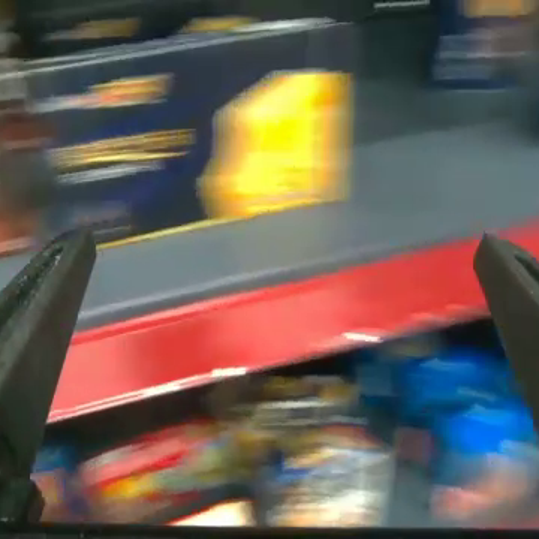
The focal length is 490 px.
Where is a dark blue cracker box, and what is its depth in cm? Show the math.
Position in the image: (196, 120)
Edge pixels: (185, 37), (215, 220)
Size in the image = sqrt((215 - 185)^2 + (220 - 37)^2) = 185 px
Actual size ≈ 10.0 cm
Distance from the camera = focal length * actual size / size in the image = 490 * 10.0 / 185 = 26.5 cm
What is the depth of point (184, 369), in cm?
25.7
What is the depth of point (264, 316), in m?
0.255
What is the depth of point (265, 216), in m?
0.302
